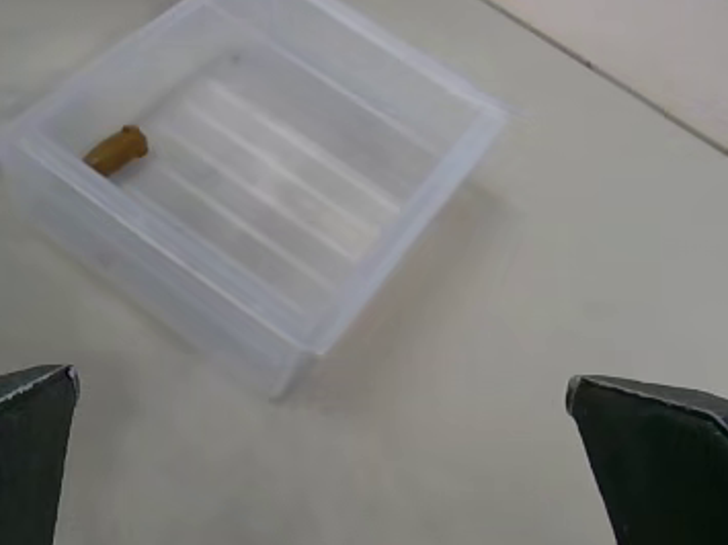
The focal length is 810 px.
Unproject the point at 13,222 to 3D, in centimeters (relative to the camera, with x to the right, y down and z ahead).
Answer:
(-10.7, -1.6, 23.7)

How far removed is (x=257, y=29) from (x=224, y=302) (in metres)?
0.133

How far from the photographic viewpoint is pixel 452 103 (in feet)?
0.991

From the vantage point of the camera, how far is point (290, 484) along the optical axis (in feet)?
0.715

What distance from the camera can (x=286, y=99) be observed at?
30.0cm

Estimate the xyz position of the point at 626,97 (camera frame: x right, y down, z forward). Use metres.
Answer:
(0.113, -0.076, 0.371)

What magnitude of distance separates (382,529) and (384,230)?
0.336ft

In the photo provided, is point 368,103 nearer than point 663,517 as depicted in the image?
No

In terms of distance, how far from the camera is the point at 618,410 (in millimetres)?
97

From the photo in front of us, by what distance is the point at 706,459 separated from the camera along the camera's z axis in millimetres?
79

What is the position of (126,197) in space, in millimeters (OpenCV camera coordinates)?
(-69, -22, 230)

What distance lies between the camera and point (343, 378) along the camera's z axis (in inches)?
9.52

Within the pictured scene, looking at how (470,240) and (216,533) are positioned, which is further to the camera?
(470,240)

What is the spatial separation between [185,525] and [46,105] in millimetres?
136

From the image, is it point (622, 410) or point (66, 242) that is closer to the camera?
point (622, 410)

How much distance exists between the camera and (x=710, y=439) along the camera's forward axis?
79 mm

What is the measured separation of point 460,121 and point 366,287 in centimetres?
9.3

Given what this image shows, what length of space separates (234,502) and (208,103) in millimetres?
145

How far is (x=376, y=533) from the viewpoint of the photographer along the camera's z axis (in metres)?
0.217

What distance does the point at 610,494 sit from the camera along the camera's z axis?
99 millimetres

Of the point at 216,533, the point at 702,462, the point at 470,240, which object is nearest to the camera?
the point at 702,462

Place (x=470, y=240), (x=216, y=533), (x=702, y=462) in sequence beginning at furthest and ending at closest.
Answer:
(x=470, y=240)
(x=216, y=533)
(x=702, y=462)

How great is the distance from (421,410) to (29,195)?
13.6 centimetres
